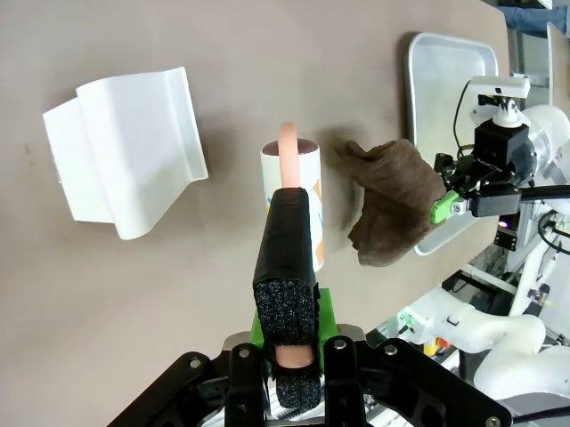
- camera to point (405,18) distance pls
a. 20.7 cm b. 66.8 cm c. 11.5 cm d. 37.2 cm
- d
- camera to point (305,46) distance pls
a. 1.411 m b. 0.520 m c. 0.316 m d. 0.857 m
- c
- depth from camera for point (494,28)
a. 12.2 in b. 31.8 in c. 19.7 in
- c
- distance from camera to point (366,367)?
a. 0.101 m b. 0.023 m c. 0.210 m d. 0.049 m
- a
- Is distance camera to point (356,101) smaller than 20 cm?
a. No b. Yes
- a
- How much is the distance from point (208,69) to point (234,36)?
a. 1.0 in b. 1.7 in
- b
